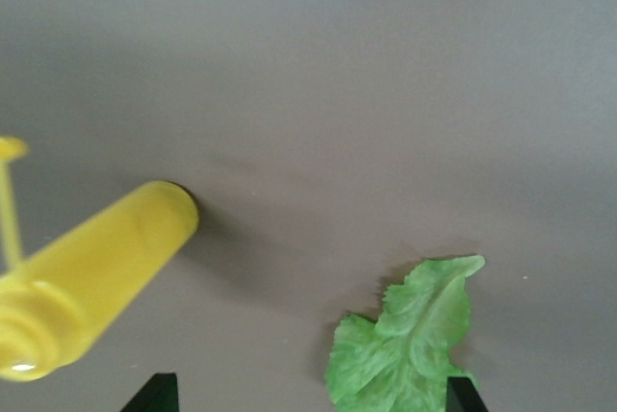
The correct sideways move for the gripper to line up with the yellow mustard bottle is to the left.
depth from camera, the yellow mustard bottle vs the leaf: closer
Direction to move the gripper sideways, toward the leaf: right.
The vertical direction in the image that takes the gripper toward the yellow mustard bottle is up.
